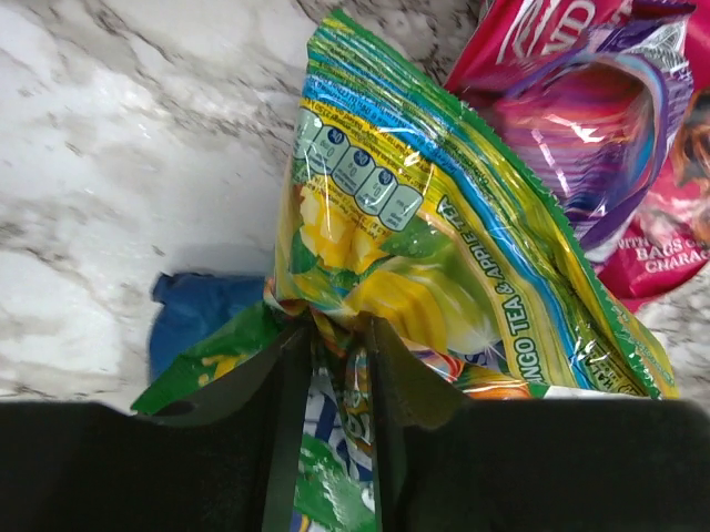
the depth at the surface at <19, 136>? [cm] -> It's about 17.6 cm away.
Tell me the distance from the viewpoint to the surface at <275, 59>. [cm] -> Depth: 19.4 cm.
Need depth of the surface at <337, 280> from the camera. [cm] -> About 13.5 cm from the camera.
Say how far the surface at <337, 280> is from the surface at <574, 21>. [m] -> I'd say 0.120 m.
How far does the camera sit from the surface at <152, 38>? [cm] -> Somewhere near 18.0 cm.
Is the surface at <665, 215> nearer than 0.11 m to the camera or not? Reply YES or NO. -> NO
